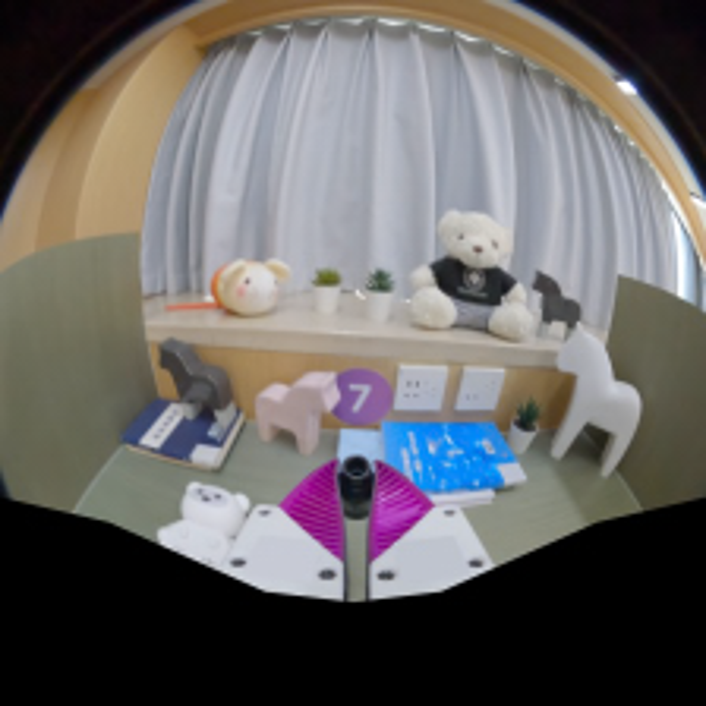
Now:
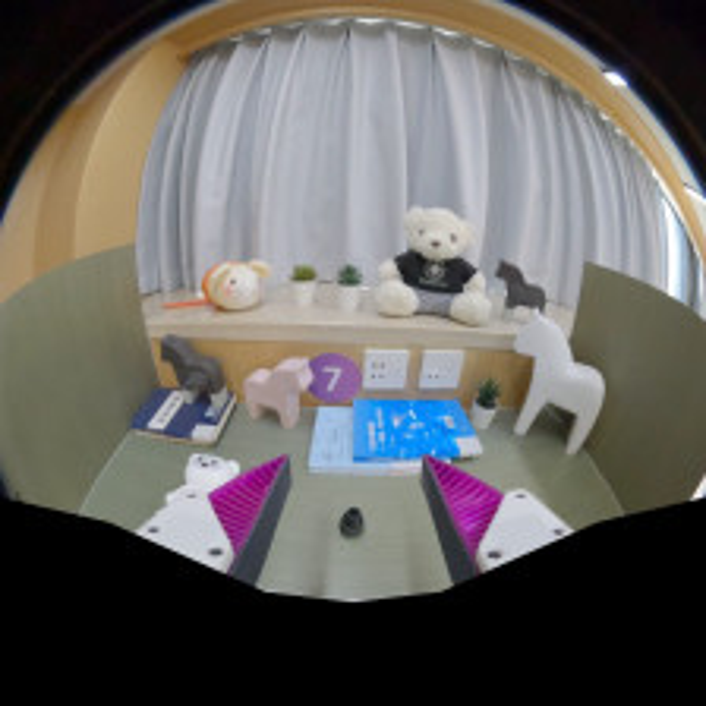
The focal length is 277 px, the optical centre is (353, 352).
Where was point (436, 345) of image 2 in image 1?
[476, 361]
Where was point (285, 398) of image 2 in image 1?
[305, 419]
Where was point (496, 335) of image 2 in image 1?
[537, 351]
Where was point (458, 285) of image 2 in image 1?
[497, 296]
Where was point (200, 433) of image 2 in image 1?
[201, 455]
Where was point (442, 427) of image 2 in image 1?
[482, 453]
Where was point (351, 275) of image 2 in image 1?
[383, 281]
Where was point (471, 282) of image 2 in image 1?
[511, 293]
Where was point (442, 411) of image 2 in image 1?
[479, 435]
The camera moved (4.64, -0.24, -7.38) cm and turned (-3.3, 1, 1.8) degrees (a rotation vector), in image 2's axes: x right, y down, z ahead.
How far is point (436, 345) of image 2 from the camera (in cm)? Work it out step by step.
In image 1: (476, 361)
Lens distortion: too large to triangulate
Depth by eye: about 53.4 cm
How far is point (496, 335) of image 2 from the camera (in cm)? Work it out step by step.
In image 1: (537, 351)
Lens distortion: too large to triangulate
Depth by eye: about 52.2 cm
